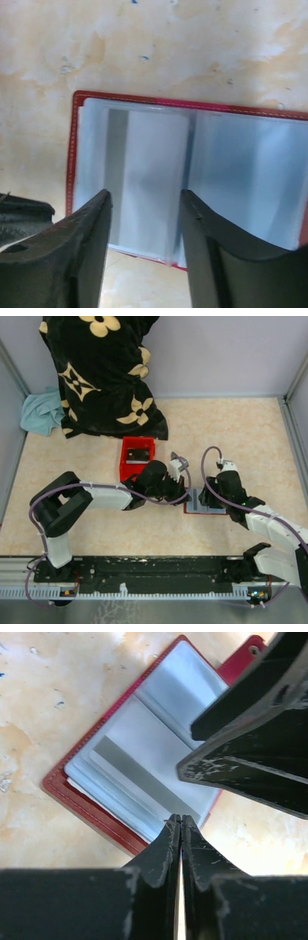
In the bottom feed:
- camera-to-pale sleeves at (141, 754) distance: 18.9 centimeters
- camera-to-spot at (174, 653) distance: 21.4 centimeters
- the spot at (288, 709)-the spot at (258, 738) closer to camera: the spot at (288, 709)
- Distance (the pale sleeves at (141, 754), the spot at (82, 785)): 4.4 centimeters
